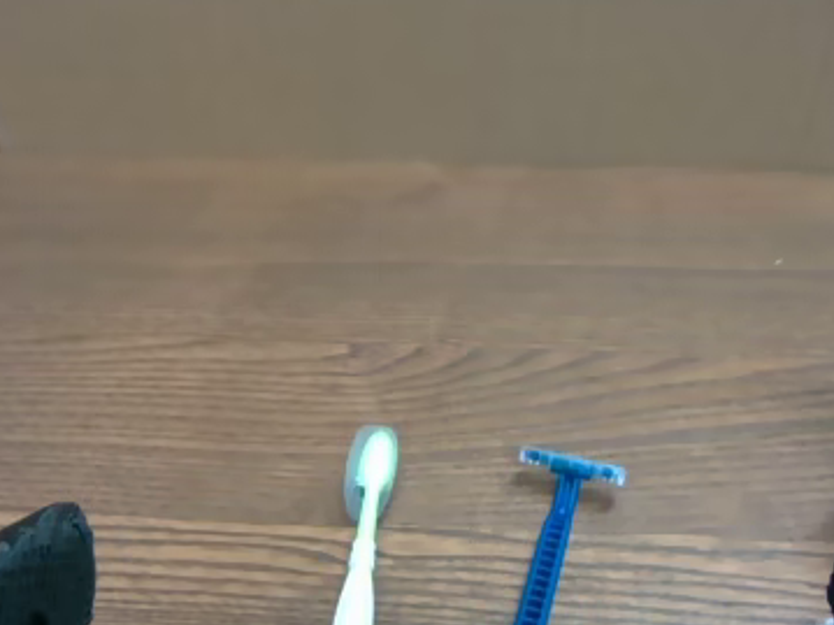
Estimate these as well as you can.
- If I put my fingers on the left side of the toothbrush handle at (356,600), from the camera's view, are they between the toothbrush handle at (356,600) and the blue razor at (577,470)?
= no
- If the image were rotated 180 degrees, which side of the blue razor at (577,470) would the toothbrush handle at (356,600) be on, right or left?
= right
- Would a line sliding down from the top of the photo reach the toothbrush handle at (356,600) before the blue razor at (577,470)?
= no
